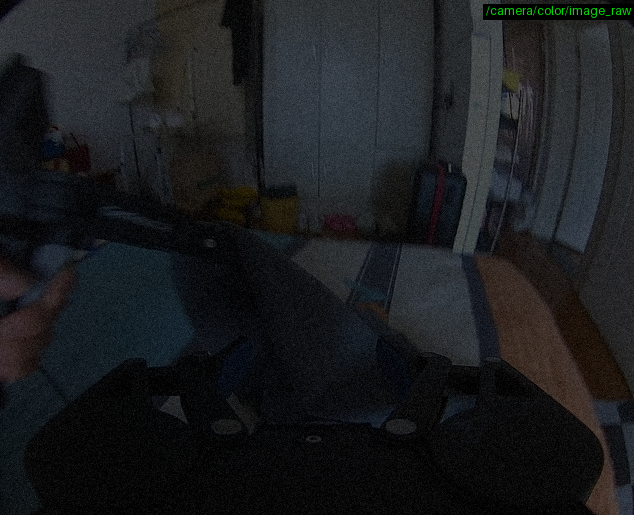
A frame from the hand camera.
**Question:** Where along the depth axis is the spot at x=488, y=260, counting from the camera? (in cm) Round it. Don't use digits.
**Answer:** fifty-three centimetres

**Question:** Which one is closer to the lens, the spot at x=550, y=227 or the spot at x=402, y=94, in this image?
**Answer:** the spot at x=402, y=94

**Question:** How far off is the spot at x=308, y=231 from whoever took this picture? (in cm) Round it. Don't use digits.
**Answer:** one hundred seventy-six centimetres

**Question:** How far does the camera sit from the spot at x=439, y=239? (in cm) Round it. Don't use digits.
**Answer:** one hundred fourteen centimetres

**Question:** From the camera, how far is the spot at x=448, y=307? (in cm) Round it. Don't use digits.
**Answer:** forty-one centimetres

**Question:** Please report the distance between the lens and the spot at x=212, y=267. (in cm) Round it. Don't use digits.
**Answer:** nineteen centimetres

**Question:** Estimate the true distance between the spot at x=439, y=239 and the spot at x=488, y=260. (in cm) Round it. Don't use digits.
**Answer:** sixty-four centimetres

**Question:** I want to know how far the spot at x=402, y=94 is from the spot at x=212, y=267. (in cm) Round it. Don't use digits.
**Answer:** one hundred eighty-five centimetres

